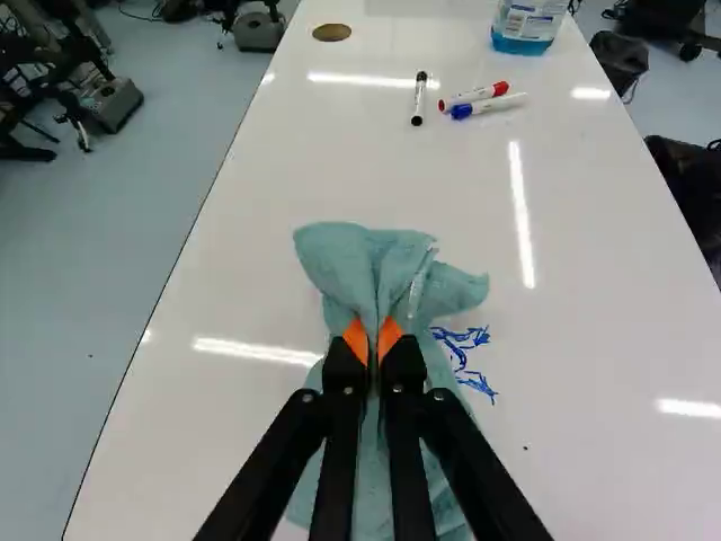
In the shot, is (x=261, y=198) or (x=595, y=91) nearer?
(x=261, y=198)

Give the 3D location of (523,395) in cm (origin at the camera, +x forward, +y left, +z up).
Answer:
(23.6, -13.4, -10.1)

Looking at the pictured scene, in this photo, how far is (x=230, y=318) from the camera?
0.269 m

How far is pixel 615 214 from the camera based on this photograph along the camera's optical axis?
1.063ft

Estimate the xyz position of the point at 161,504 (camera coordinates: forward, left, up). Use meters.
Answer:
(0.201, 0.164, -0.174)

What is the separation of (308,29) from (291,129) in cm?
31.2

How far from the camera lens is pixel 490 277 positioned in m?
0.287

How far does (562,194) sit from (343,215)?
0.916 ft

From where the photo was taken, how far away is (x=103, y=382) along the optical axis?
979mm

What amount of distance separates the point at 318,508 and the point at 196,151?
1932 mm

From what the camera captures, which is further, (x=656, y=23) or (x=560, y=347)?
(x=656, y=23)

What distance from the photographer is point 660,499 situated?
19.9 cm

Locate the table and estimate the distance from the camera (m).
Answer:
[603,339], 0.257 m

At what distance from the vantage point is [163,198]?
137.5 centimetres

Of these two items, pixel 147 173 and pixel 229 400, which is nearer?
pixel 229 400

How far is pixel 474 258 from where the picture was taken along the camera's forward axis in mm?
298

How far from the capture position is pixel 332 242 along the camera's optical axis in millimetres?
206

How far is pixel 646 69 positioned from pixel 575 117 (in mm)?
1496
